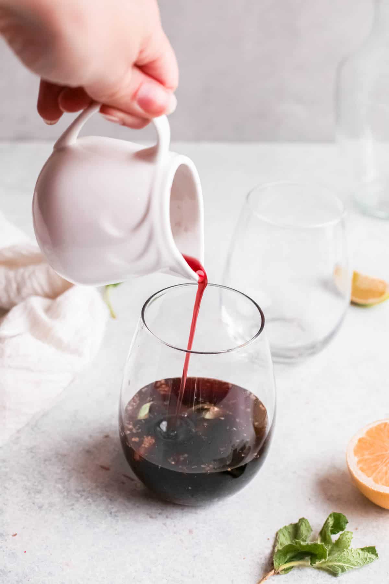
- The stemless wine glass near <208, 402>, length end to end, in centimeters? Leave out the unit.
= 12.6
- i wonder if the stemless wine glass near <208, 402> is wider than 12 centimeters
= No.
- What gripper opening do I need for the white ceramic pitcher, in centimeters? Leave out the unit.
= 8.6
- Of the stemless wine glass near <208, 402> and the white ceramic pitcher, which lies nearer to the camera?
= white ceramic pitcher
- Estimate the true distance between the white ceramic pitcher near <116, 207> and the stemless wine glass near <208, 402>. I need it in centimeters. Leave out the unit.
= 13.8
